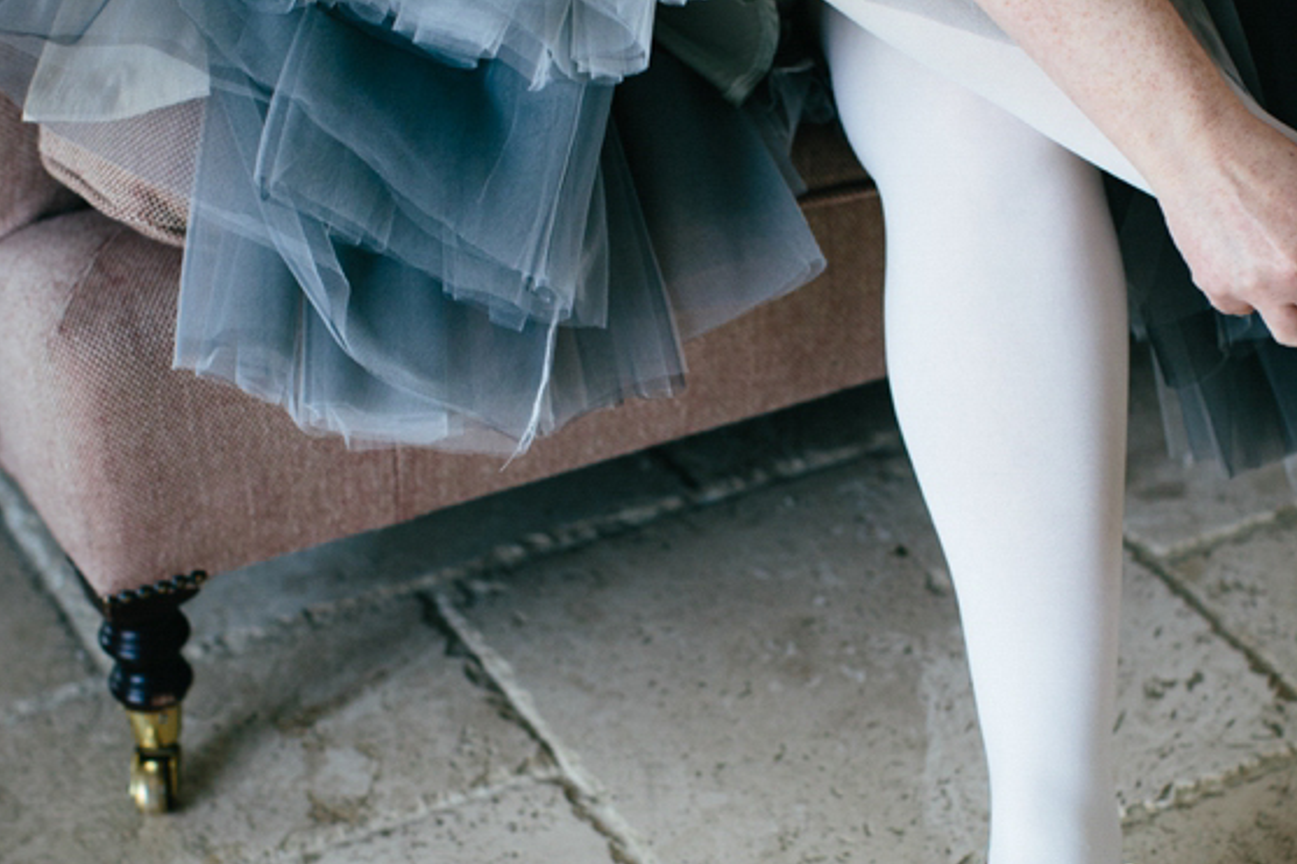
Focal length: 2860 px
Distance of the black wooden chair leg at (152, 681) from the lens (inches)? That's 68 inches.
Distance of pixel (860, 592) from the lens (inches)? That's 77 inches.
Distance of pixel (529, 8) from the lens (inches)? That's 57 inches.
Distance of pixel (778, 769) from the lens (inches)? That's 71 inches.
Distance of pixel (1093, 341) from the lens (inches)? That's 60 inches.
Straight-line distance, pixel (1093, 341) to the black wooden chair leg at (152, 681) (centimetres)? That's roughly 62 centimetres.
